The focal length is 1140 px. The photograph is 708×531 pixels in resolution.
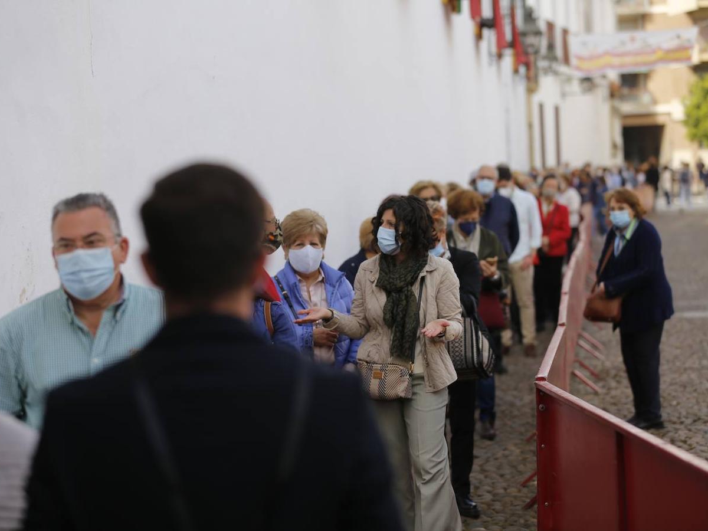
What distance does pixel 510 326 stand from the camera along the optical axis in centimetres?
1280

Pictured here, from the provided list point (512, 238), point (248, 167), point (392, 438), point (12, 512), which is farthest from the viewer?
point (512, 238)

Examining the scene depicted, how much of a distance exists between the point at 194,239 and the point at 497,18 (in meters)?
20.2

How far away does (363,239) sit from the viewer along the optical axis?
7504 millimetres

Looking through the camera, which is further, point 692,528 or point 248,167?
point 248,167

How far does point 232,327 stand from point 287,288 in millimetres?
4021

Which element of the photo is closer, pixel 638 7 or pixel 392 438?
pixel 392 438

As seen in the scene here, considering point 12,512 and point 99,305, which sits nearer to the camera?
point 12,512

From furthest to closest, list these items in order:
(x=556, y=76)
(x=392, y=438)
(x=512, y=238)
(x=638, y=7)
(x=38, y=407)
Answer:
(x=638, y=7) → (x=556, y=76) → (x=512, y=238) → (x=392, y=438) → (x=38, y=407)

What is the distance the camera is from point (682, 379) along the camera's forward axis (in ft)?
34.8

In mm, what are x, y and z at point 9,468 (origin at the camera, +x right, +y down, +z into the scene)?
(-707, 417, 2337)

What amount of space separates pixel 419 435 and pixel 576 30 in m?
39.7

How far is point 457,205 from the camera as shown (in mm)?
8657

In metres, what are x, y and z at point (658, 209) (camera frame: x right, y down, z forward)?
(12.11, -2.22, 45.27)

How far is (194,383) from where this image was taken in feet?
6.18

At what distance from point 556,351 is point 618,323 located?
1.83m

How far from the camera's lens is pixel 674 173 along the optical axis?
51554 mm

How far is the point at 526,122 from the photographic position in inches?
1150

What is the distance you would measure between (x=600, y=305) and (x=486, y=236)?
1.14m

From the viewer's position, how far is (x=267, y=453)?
1.89 metres

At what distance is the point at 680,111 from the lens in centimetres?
6359

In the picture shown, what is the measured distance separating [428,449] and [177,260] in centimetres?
383

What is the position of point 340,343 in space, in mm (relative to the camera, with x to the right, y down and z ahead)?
(-74, 415, 6094)
